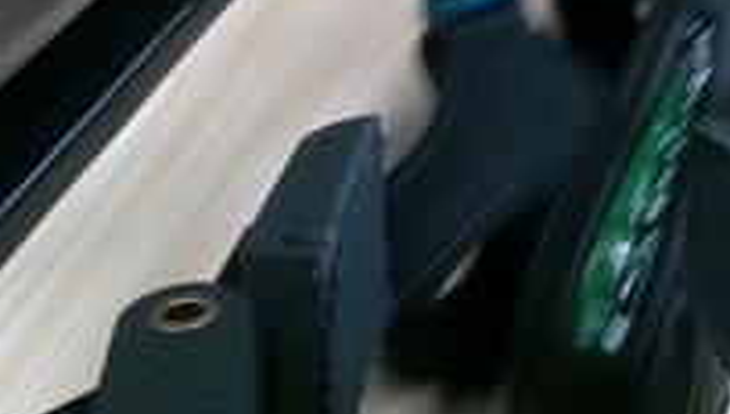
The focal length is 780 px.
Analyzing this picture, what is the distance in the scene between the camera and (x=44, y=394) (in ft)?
0.616

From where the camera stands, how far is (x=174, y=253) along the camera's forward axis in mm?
208

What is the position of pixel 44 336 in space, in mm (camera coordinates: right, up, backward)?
(-73, -29, -195)

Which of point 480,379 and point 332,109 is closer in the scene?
point 480,379

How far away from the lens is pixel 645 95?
14.2cm

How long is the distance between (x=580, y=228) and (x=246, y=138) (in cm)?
12.4

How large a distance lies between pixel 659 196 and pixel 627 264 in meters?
0.015

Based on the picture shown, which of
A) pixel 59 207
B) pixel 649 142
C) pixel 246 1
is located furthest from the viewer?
pixel 246 1

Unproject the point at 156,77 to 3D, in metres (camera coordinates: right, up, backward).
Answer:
(-0.060, 0.038, -0.236)

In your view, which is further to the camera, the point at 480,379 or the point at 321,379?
the point at 480,379

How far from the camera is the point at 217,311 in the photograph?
0.240 ft

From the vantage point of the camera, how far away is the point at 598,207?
126 millimetres

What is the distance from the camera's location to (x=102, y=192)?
0.217 m

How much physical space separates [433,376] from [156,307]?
0.125m

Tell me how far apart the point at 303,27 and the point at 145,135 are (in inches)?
2.44

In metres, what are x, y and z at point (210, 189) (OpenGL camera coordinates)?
(-0.041, 0.005, -0.219)

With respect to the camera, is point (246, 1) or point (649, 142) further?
point (246, 1)

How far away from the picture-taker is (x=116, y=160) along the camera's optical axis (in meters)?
0.223

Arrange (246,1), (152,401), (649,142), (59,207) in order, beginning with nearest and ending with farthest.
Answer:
(152,401) → (649,142) → (59,207) → (246,1)

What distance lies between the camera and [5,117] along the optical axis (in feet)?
0.704

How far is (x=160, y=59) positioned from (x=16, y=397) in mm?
98

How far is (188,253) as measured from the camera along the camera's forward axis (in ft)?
0.683
